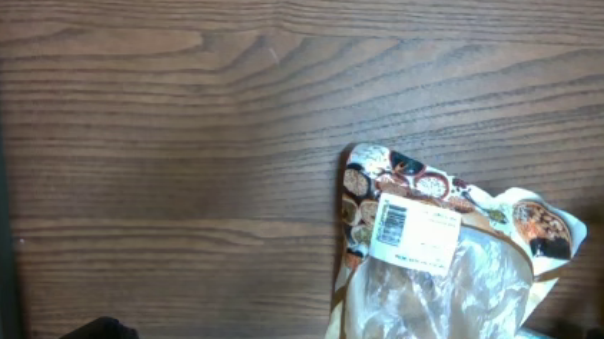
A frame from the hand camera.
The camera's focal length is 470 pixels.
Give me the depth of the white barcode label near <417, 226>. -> About 27.1 cm.
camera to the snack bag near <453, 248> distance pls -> About 27.0 cm.
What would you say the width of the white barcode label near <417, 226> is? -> About 4.8 cm.
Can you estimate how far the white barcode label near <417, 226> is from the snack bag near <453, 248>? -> About 2.4 cm.
